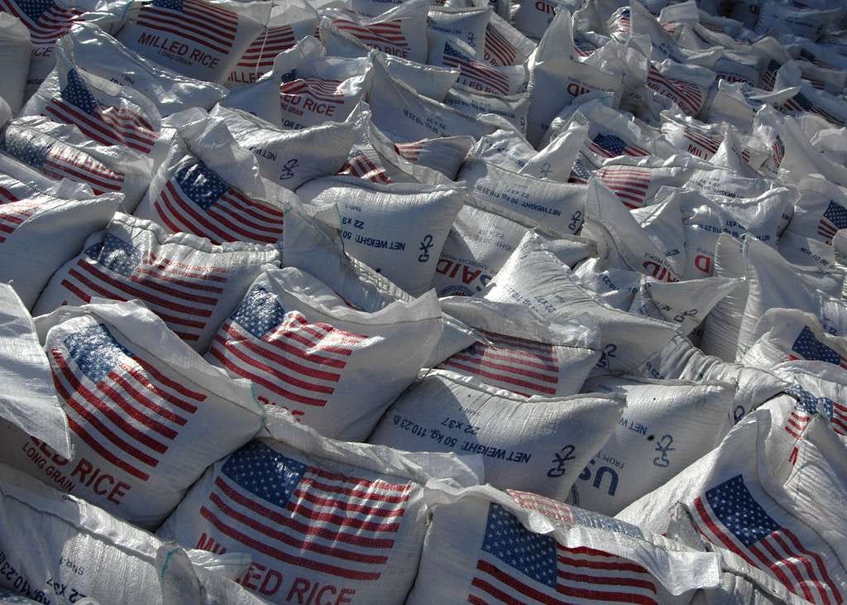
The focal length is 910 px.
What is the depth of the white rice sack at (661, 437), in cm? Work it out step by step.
Edges: (568, 501), (733, 387)
Physical span ≈ 40.1 cm
Span in the image = √((733 - 568)² + (501 - 387)²) = 201 px
Depth = focal length · physical span / span in the image = 910 · 40.1 / 201 = 181.5 cm
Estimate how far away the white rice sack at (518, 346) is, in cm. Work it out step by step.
Edges: (441, 307), (598, 358)
Physical span ≈ 34.2 cm
Span in the image = √((598 - 441)² + (358 - 307)²) = 165 px
Depth = focal length · physical span / span in the image = 910 · 34.2 / 165 = 188.6 cm
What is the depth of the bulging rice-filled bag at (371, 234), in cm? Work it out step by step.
Edges: (296, 194), (464, 194)
Physical span ≈ 39.5 cm
Span in the image = 464 - 296 = 168 px
Depth = focal length · physical span / span in the image = 910 · 39.5 / 168 = 214.0 cm
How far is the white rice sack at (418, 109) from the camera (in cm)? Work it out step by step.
Edges: (371, 57), (493, 131)
Physical span ≈ 43.8 cm
Span in the image = √((493 - 371)² + (131 - 57)²) = 143 px
Depth = focal length · physical span / span in the image = 910 · 43.8 / 143 = 278.7 cm
